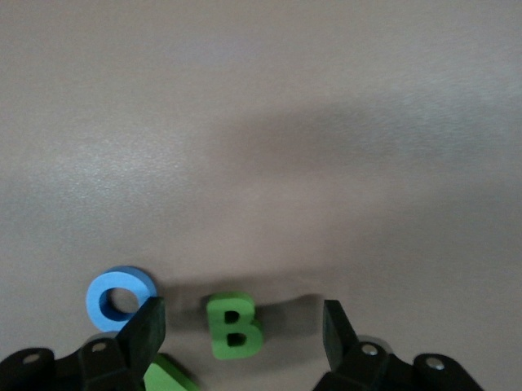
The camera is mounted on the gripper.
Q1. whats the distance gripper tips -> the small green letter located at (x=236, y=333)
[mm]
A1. Around 8 mm

